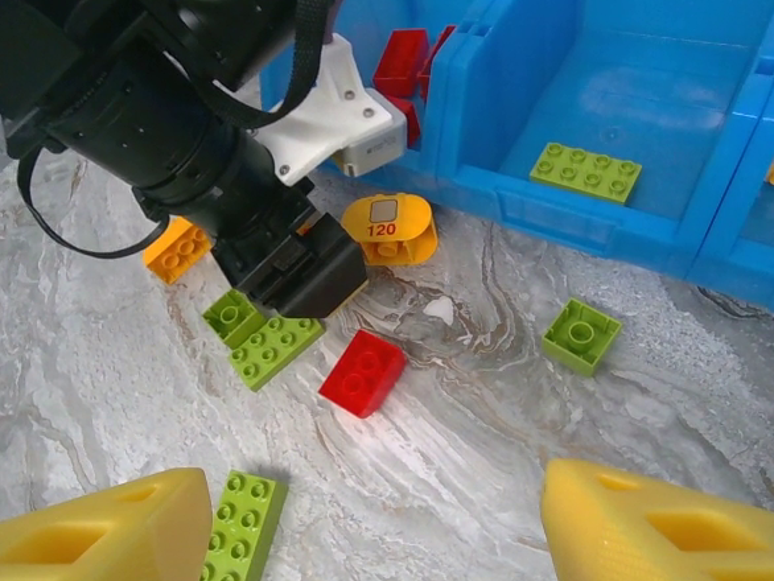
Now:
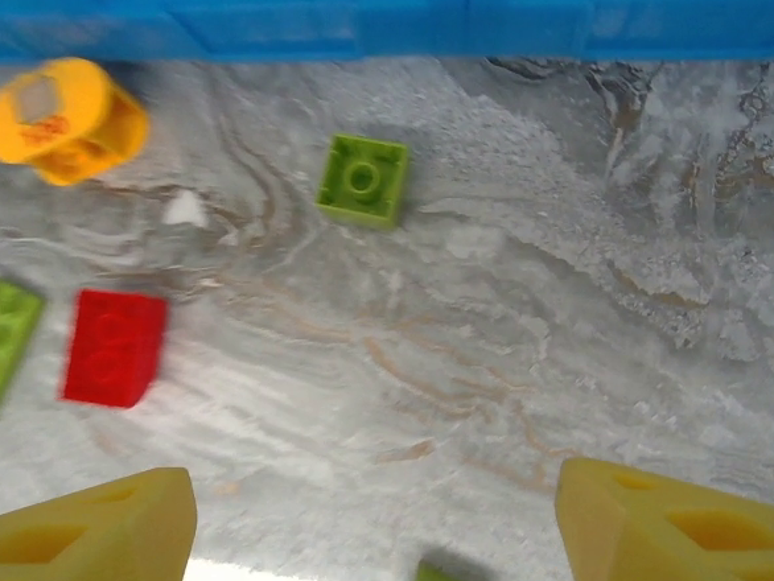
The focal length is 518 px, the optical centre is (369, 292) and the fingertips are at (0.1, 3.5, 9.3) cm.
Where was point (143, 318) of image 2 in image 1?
[391, 365]
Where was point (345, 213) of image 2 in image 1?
[561, 351]
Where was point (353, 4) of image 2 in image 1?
[619, 226]
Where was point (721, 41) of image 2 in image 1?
out of view
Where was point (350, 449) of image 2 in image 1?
[499, 522]
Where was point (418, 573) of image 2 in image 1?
out of view
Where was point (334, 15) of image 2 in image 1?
[601, 227]
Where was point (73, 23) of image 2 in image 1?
[434, 178]
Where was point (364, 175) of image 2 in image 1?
[581, 333]
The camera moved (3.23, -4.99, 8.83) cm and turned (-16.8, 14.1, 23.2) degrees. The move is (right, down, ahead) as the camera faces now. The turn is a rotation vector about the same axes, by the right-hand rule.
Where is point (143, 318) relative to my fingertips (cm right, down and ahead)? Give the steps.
Same point in image 1: (391, 365)
Lens distortion: small
Without the rotation = (391, 365) rotated by (16.8, -14.1, -23.2) degrees = (261, 227)
Parallax in x = 261 - 143 = 118 px
Pixels from centre = 261 - 369 = -108 px
Depth = (focal length * move right - pixels from centre * move ahead) / parallax = (518 * 3.23 - (-108) * 8.83) / 118 = (1673.14 - (-953.64)) / 118 = 2626.78 / 118 = 22.3 cm
Right of the camera = (x - centre x) * depth / focal length = (143 - 369) * 22.3 / 518 = -9.7 cm
Down from the camera = (y - centre y) * depth / focal length = (318 - 292) * 22.3 / 518 = 1.1 cm
Offset = (right, down, depth) - fingertips = (-9.7, 1.1, 22.3) - (0.1, 3.5, 9.3) = (-9.8, -2.4, 13.0) cm
Would closing now pinch that exact spot? no
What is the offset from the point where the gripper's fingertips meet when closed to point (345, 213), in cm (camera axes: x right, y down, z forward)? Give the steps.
Same point in image 1: (561, 351)
Lens distortion: small
Without the rotation = (561, 351) rotated by (16.8, -14.1, -23.2) degrees = (408, 149)
Parallax in y = 149 - 213 = -64 px
Pixels from centre = 149 - 292 = -143 px
Depth = (focal length * move down - pixels from centre * move ahead) / parallax = (518 * (-4.99) - (-143) * 8.83) / (-64) = (-2584.82 - (-1262.69)) / (-64) = -1322.13 / (-64) = 20.7 cm
Right of the camera = (x - centre x) * depth / focal length = (345 - 369) * 20.7 / 518 = -1.0 cm
Down from the camera = (y - centre y) * depth / focal length = (213 - 292) * 20.7 / 518 = -3.2 cm
Offset = (right, down, depth) - fingertips = (-1.0, -3.2, 20.7) - (0.1, 3.5, 9.3) = (-1.1, -6.7, 11.4) cm
Would closing now pinch that exact spot? no
